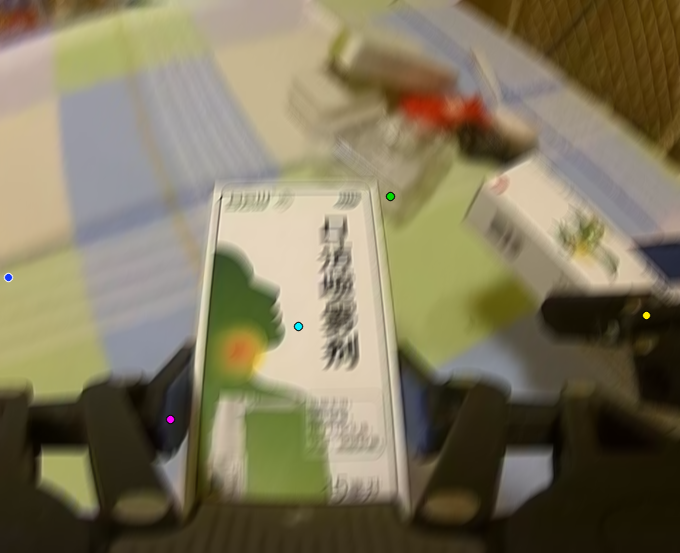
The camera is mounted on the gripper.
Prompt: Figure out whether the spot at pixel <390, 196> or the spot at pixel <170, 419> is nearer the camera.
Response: The spot at pixel <170, 419>

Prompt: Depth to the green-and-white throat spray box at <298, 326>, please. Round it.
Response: 0.14 m

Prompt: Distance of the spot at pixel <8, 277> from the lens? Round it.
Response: 0.29 m

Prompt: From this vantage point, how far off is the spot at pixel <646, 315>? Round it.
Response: 0.15 m

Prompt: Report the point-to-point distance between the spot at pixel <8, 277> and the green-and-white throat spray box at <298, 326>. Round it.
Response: 0.25 m

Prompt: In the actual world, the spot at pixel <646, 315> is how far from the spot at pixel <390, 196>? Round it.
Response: 0.23 m

